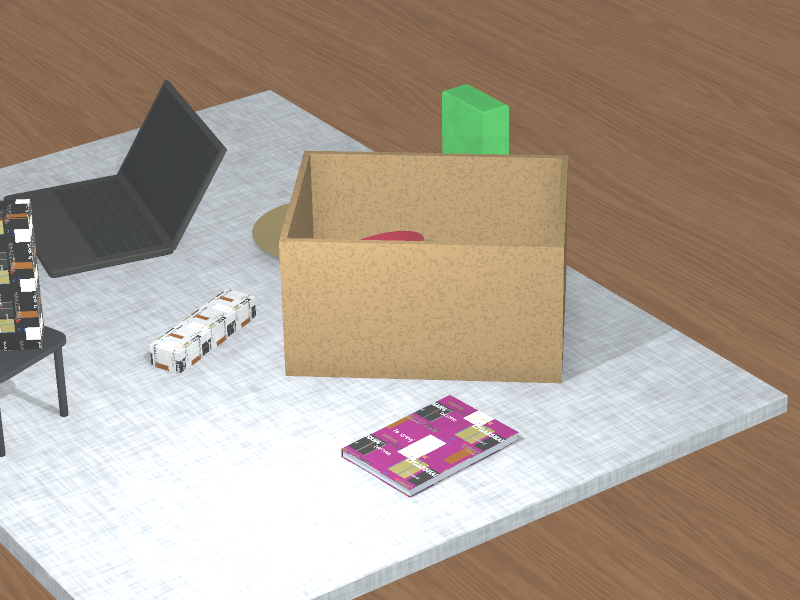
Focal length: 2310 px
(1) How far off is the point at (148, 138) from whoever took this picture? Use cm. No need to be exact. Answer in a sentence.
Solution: It's roughly 387 centimeters from the lens.
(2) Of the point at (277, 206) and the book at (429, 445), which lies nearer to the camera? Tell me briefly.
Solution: The book at (429, 445), by the look of it.
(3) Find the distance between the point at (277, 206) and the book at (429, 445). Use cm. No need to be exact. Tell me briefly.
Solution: approx 81 centimeters
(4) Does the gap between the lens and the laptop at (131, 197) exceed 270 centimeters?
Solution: Yep.
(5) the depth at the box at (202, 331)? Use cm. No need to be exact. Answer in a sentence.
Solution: The box at (202, 331) sits about 340 centimeters away.
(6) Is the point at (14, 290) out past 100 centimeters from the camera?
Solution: Yep.
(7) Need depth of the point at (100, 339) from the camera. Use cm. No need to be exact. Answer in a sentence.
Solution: Its depth is about 346 centimeters.
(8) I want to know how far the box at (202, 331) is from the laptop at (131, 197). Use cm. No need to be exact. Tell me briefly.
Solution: 53 centimeters or so.
